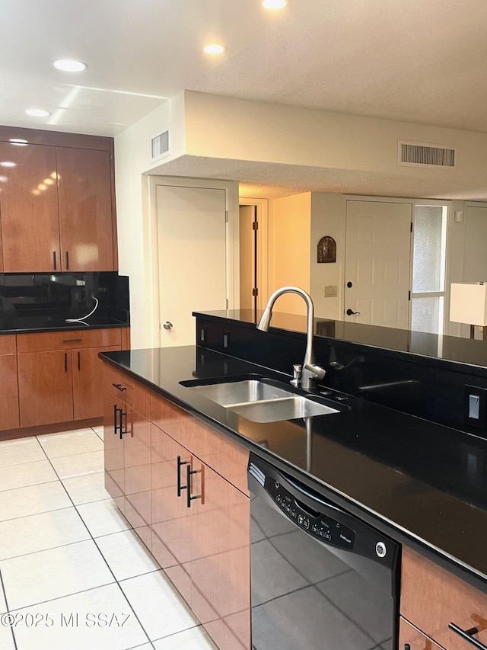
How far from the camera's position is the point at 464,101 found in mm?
3666

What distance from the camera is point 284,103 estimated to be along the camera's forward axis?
365 centimetres

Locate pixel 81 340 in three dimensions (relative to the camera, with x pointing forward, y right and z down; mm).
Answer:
(4594, -1340, 125)

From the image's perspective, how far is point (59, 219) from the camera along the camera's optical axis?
15.2 feet

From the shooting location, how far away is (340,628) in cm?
128

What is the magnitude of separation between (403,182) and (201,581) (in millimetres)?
3716

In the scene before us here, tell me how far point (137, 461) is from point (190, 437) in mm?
741

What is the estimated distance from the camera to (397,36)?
2.63 m

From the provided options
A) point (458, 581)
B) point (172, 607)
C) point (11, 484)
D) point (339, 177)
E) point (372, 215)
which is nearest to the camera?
point (458, 581)

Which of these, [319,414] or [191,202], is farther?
[191,202]

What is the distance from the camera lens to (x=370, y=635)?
3.90 ft

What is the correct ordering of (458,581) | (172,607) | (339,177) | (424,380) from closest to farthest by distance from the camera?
(458,581), (424,380), (172,607), (339,177)

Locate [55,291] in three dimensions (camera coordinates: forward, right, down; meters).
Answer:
(5.04, -1.70, -0.30)

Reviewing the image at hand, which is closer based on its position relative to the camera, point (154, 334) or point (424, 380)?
point (424, 380)

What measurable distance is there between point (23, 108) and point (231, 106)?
148 cm

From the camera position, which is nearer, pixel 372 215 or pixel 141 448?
pixel 141 448

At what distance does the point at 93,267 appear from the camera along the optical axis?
482 cm

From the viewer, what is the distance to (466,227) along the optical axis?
6.46 m

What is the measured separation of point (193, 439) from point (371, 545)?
1.02m

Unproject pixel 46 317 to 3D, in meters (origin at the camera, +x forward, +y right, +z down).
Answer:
(4.93, -1.75, -0.07)

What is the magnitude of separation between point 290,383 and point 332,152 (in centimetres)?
214

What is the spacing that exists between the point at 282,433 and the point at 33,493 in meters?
2.37

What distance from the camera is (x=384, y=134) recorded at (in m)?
4.11
